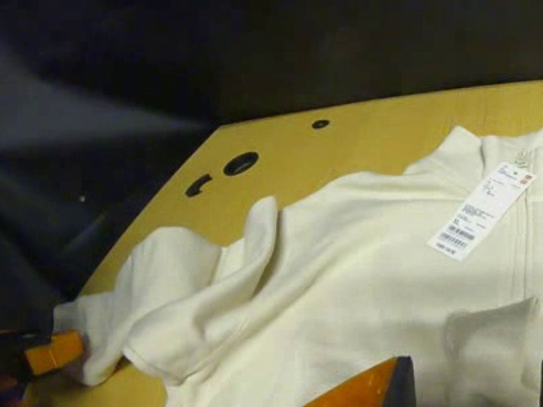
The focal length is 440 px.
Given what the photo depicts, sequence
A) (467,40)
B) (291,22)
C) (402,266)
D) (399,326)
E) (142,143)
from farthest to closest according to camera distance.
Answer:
(142,143)
(291,22)
(467,40)
(402,266)
(399,326)

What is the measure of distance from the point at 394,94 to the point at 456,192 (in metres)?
0.27

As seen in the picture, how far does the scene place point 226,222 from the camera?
508 mm

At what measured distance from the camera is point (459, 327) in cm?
22.5

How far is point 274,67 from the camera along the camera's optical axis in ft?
1.90

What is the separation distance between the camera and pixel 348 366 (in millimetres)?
267

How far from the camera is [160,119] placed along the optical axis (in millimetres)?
691

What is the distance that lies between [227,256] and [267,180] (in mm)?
147

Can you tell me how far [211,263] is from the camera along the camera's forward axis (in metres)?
0.42

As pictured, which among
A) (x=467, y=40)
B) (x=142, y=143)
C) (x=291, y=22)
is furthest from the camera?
(x=142, y=143)

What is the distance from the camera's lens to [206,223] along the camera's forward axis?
526mm

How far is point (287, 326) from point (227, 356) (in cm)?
5.7

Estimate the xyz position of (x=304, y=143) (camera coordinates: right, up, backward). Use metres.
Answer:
(0.044, 0.091, -0.580)

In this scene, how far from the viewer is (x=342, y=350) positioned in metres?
0.28

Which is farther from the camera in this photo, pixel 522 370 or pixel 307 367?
pixel 307 367

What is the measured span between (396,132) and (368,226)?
0.19m

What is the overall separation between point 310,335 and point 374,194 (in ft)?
0.56

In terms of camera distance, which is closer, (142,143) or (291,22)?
(291,22)

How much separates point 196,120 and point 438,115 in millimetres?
393

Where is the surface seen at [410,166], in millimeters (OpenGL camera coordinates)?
(137, 42, -406)

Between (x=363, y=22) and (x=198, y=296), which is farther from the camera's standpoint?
(x=363, y=22)

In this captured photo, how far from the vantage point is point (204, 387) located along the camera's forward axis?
30.6 centimetres

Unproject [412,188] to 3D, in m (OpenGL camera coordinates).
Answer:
(0.131, 0.015, -0.381)
